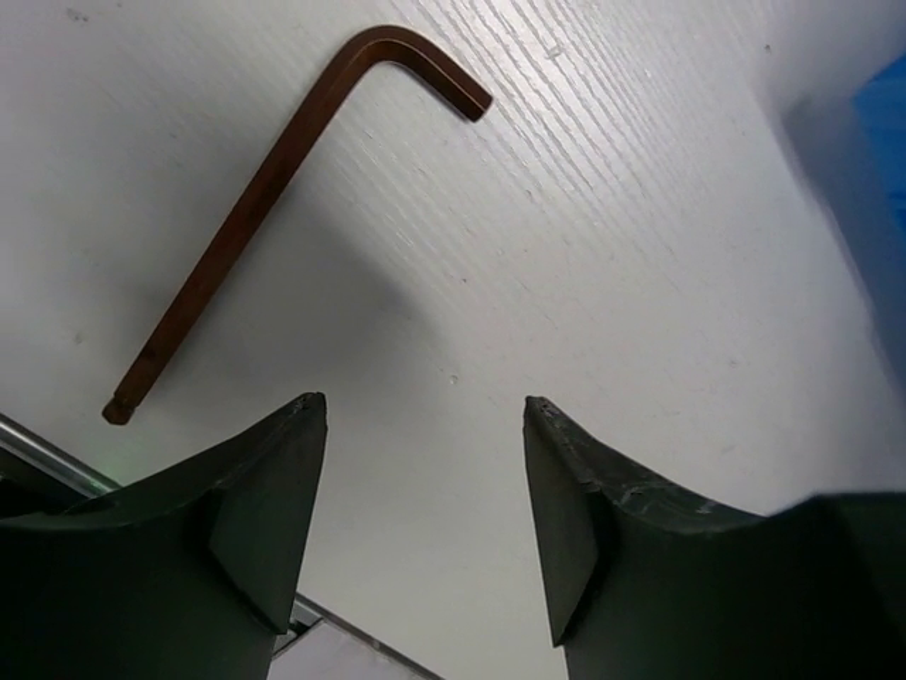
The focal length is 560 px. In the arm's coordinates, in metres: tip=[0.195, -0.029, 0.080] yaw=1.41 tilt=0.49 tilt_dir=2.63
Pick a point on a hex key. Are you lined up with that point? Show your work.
Hex key: pixel (382, 43)
Spot straight below the gripper: (396, 313)
Offset right in the picture ~ -0.002 m
Offset up in the picture ~ 0.091 m
Picture right, in the arm's axes = (cos(yaw), sin(yaw)) = (cos(1.41), sin(1.41)) = (0.160, 0.987)
Picture up, in the arm's axes = (-sin(yaw), cos(yaw)) = (-0.987, 0.160)
Move = offset right * picture right + offset up * picture up = -0.002 * (0.160, 0.987) + 0.091 * (-0.987, 0.160) = (-0.090, 0.013) m
Goal = tip + move = (0.195, -0.029) + (-0.090, 0.013) = (0.105, -0.016) m
Length of the move = sqrt((-0.090)**2 + 0.013**2) = 0.091 m
Lined up (within 0.02 m)? 0.091 >= 0.02, so no
